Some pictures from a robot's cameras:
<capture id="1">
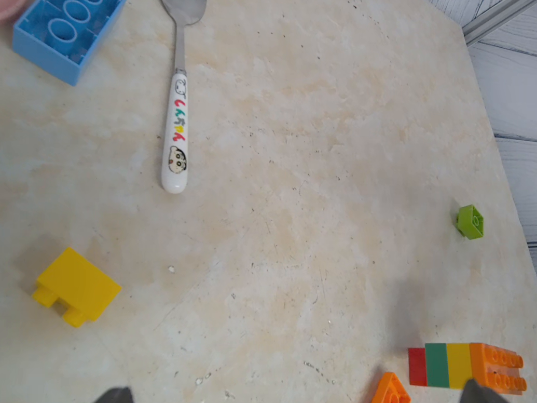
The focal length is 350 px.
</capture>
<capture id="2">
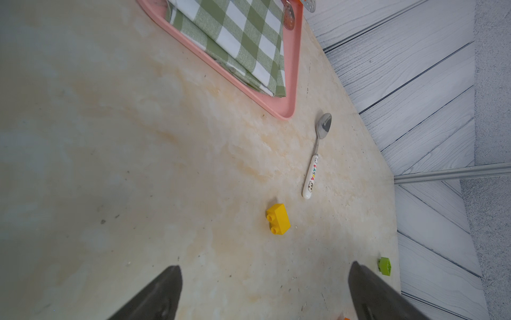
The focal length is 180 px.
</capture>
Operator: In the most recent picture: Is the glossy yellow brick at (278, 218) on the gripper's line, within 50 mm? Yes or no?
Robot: No.
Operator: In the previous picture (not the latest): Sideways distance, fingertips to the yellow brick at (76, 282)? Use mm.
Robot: Left 103 mm.
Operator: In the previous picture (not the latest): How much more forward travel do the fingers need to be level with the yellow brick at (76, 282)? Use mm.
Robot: 71 mm.
